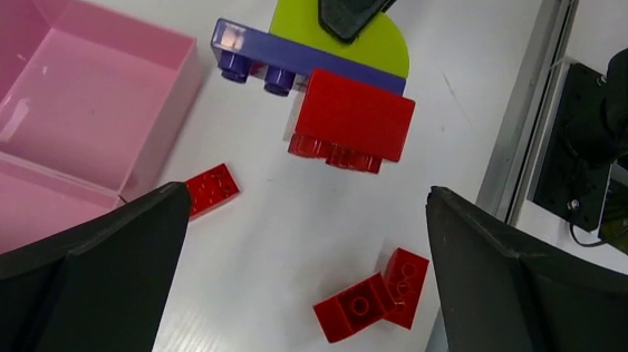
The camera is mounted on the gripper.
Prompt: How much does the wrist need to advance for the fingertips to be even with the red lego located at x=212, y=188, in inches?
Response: 5.4

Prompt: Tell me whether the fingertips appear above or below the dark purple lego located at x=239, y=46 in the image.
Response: Below

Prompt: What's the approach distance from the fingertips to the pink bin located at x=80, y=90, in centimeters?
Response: 22.4

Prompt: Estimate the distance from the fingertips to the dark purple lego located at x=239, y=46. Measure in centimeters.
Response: 5.4

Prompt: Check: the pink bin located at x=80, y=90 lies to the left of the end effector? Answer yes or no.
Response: Yes

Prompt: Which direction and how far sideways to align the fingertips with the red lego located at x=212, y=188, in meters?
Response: left 0.091

